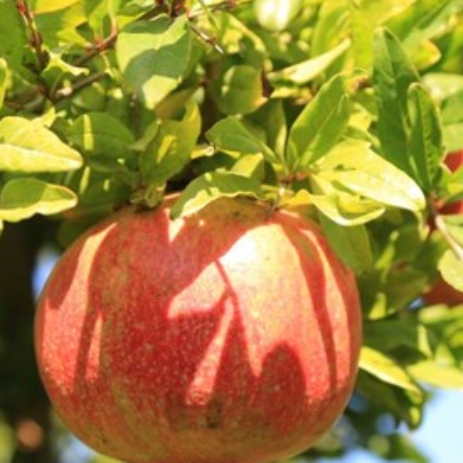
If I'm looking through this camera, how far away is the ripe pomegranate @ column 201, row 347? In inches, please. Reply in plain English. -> Looking through the camera, the ripe pomegranate @ column 201, row 347 is about 21.9 in away.
